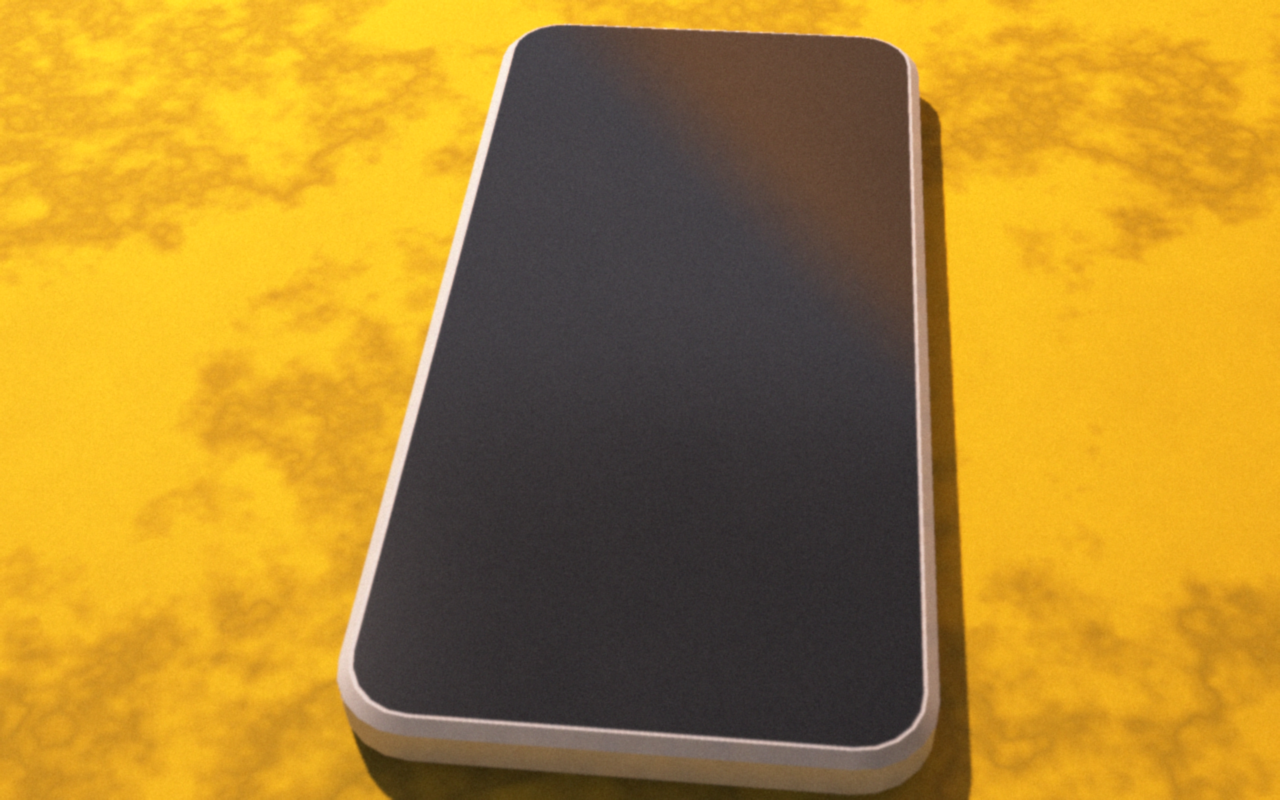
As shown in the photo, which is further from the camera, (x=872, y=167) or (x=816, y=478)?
(x=872, y=167)

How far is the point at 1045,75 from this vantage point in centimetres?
28.4

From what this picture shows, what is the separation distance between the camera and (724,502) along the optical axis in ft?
0.68

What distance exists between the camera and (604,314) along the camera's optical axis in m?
0.23

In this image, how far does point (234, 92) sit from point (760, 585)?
0.14 m

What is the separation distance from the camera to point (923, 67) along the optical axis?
0.29 meters

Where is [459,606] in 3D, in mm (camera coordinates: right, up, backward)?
(-21, -24, -195)

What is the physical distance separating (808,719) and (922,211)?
9.3cm

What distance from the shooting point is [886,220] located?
0.801ft

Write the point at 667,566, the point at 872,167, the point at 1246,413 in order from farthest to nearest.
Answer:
1. the point at 872,167
2. the point at 1246,413
3. the point at 667,566

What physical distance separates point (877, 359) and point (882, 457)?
18mm

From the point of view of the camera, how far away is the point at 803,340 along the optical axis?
226 millimetres

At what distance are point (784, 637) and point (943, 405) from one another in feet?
0.17

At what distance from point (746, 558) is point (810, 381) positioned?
0.03m

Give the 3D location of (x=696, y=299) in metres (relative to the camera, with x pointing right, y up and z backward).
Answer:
(0.008, 0.014, -0.233)

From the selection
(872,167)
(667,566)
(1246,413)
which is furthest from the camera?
(872,167)

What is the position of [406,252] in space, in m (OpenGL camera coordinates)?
(-0.036, 0.022, -0.253)

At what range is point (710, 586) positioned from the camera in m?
0.20

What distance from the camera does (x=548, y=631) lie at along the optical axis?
19.3cm

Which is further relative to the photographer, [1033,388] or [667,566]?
[1033,388]

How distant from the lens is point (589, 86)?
0.27 metres
